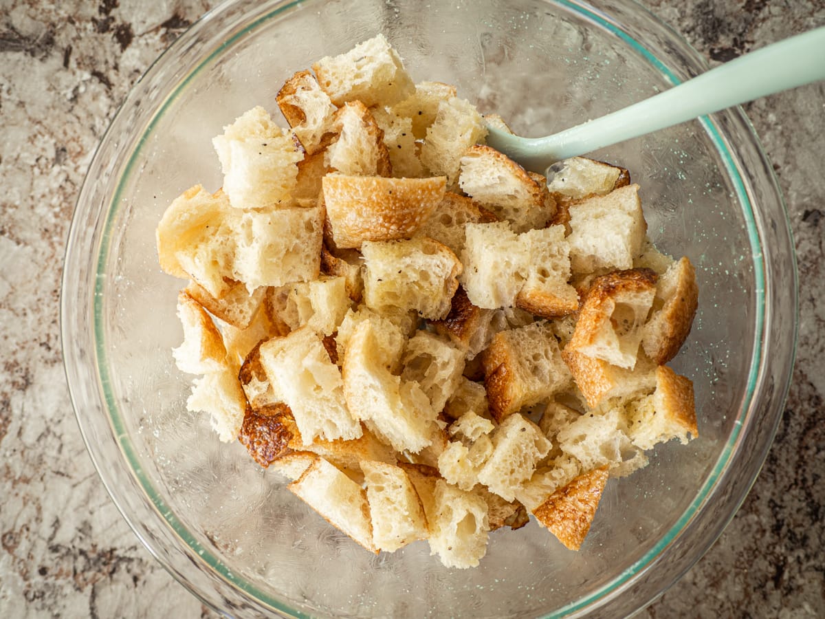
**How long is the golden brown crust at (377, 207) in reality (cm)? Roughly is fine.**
4

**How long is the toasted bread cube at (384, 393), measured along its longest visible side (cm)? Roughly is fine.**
4

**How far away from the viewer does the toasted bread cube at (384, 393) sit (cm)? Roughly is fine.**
33

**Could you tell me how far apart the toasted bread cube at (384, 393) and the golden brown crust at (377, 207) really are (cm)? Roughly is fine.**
6

